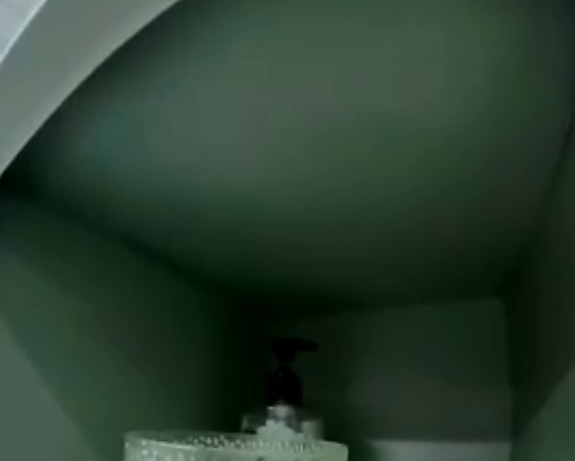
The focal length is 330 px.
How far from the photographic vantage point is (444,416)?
0.304m

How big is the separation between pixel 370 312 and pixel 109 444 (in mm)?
308

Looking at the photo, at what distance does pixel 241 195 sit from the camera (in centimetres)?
19.7

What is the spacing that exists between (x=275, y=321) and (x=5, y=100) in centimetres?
36.5

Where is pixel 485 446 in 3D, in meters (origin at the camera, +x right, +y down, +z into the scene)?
(0.214, 0.195, 0.273)

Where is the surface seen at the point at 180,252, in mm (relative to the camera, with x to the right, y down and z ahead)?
(-84, 15, 254)

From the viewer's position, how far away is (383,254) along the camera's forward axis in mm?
263

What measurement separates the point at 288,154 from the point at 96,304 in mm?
161

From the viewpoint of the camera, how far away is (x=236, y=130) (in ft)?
0.504

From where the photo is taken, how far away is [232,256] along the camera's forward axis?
0.865 ft

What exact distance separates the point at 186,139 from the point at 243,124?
2.8 cm

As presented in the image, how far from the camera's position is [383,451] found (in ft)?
1.014

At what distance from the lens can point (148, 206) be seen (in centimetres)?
20.1

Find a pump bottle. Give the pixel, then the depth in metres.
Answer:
[284, 373], 0.266 metres

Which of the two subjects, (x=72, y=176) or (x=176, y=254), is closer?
(x=72, y=176)

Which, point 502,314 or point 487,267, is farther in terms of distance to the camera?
point 502,314

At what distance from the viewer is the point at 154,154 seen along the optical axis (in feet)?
0.534

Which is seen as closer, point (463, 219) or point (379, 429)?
point (463, 219)
